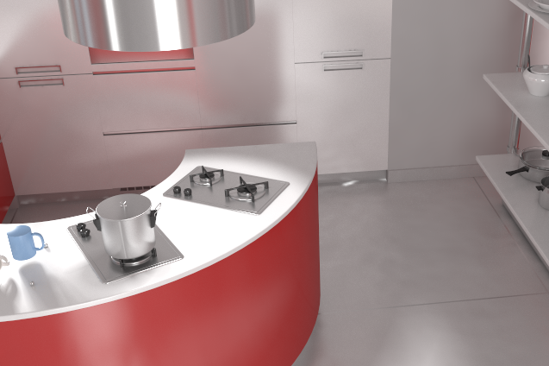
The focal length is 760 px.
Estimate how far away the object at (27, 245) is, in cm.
272.6
